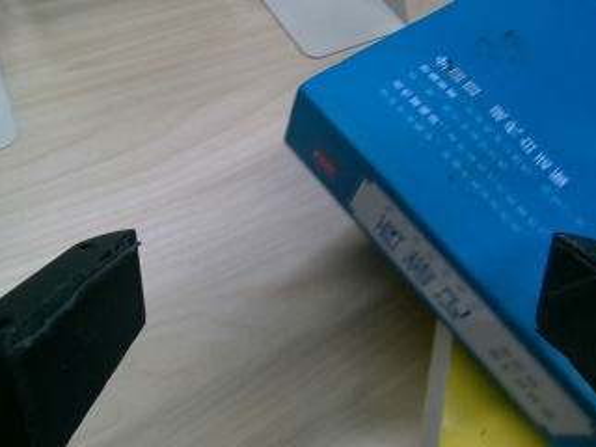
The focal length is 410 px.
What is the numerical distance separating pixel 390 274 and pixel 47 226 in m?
0.169

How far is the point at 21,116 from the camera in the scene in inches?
8.65

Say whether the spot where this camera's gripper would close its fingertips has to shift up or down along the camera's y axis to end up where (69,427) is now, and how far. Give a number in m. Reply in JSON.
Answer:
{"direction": "down", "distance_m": 0.026}

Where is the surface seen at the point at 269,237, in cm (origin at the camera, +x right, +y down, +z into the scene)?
(-1.5, 0.7, 20.5)

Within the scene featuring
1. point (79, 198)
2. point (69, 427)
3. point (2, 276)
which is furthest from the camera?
point (79, 198)

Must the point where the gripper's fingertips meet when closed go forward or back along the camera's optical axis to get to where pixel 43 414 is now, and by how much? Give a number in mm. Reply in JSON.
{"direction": "back", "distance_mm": 53}

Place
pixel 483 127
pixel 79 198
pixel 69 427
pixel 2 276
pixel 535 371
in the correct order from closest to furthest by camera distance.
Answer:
pixel 69 427 → pixel 535 371 → pixel 483 127 → pixel 2 276 → pixel 79 198

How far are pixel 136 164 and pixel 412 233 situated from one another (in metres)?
0.157

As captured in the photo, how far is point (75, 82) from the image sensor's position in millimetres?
234

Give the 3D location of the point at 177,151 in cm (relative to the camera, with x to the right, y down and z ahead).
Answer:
(-6.5, -3.9, 22.1)

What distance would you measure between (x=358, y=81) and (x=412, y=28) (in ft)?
0.104

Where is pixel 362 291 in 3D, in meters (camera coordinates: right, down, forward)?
(0.032, 0.033, 0.198)

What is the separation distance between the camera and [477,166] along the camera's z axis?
4.67 inches

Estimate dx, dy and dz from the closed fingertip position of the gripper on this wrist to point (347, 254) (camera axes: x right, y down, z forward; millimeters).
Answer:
(14, 8, 93)

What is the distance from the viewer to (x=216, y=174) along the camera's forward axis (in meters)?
0.217

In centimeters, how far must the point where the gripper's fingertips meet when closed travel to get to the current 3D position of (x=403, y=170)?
3.0

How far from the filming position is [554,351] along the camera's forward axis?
0.098 meters

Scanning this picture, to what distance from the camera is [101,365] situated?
7.5 centimetres

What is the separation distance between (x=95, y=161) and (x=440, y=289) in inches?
7.22

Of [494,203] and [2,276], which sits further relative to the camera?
[2,276]

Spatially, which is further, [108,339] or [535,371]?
[535,371]

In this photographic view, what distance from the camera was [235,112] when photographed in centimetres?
23.7

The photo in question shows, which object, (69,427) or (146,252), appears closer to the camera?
(69,427)

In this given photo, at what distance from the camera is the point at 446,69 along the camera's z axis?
13.2cm

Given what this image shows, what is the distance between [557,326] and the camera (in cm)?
8.0

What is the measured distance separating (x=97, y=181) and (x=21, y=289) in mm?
157

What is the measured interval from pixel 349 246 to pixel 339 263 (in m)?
0.011
